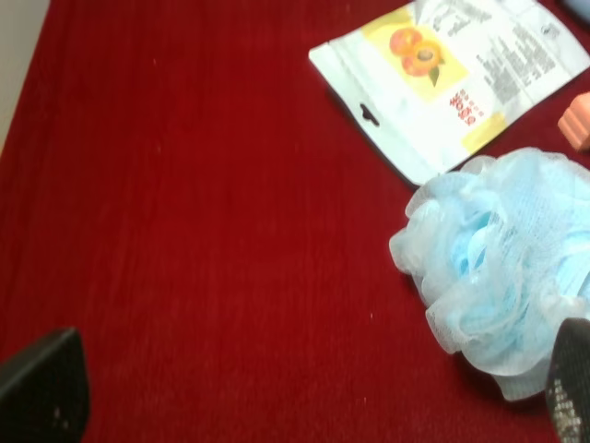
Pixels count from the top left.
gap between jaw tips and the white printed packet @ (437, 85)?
0.349 m
